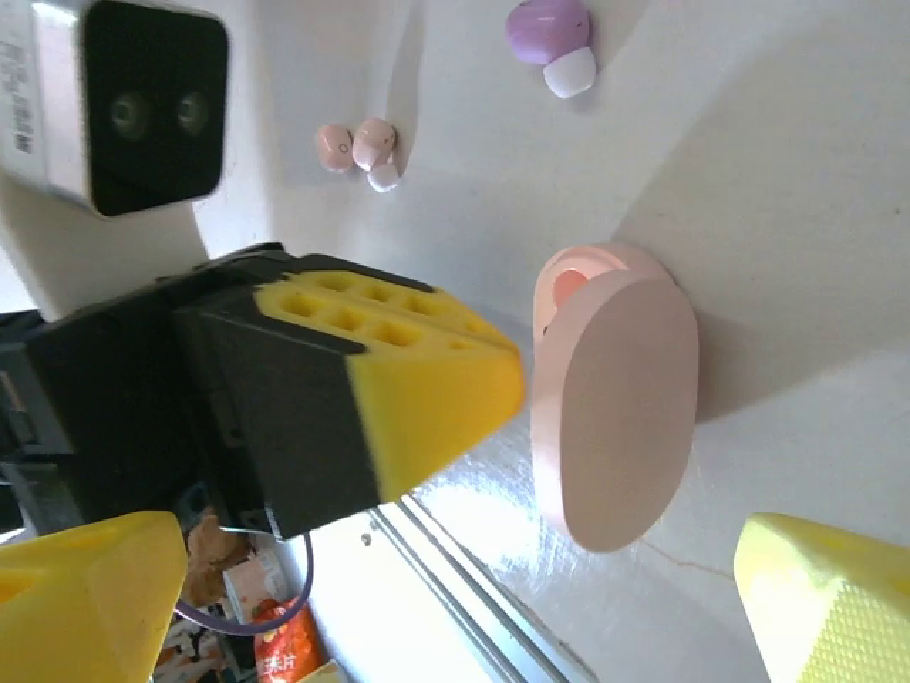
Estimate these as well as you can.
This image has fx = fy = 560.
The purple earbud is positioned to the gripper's right.
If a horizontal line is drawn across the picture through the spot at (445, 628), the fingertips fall above it.
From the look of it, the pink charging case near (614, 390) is 0.11 metres from the camera.
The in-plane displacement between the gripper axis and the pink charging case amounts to 0.03 metres to the right and 0.01 metres up.
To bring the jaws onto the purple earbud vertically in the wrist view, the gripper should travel 0.08 metres up.
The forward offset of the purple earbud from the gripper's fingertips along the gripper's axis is 0.08 metres.
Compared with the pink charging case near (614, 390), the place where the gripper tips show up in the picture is lower.
